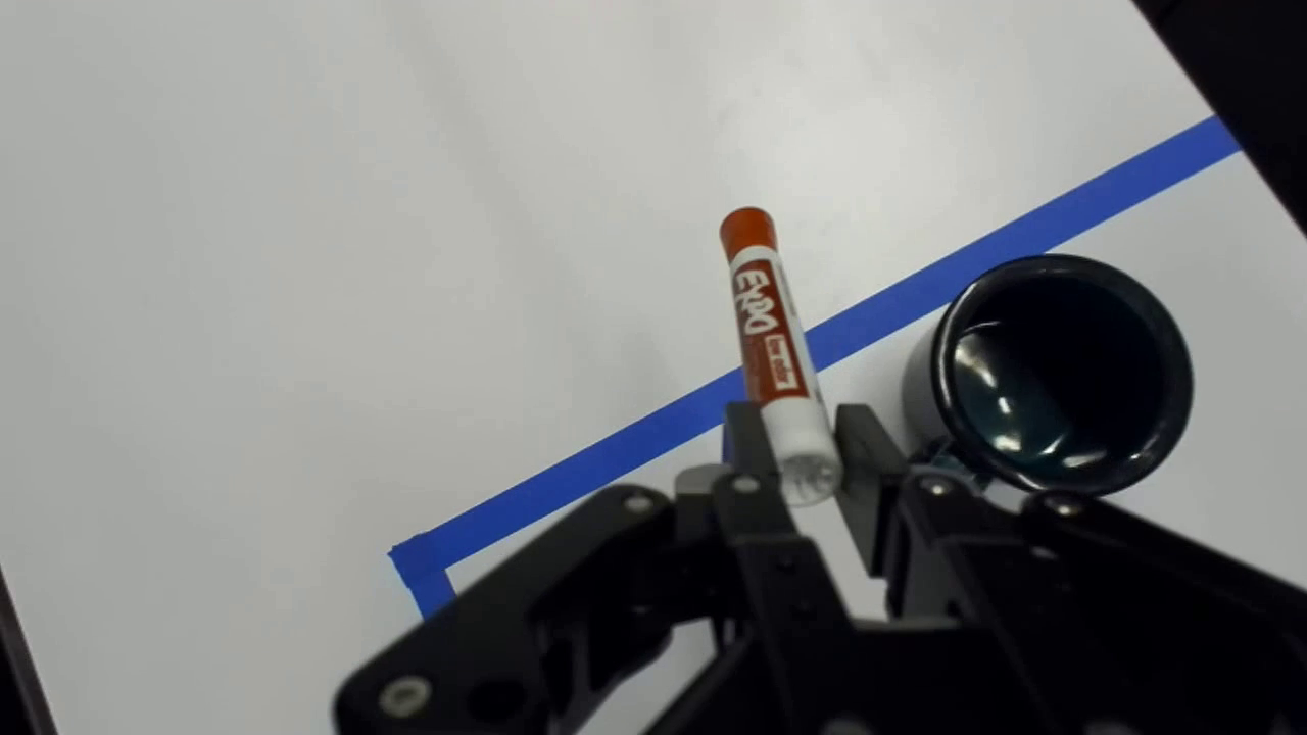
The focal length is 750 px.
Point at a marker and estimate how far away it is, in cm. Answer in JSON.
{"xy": [771, 327], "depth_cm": 20.2}
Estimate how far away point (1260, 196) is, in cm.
39.8
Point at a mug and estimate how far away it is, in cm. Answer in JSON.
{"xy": [1056, 379], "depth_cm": 38.9}
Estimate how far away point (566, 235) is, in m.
0.455
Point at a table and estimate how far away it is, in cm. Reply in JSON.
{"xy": [307, 254], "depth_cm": 47.8}
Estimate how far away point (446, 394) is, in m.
0.453
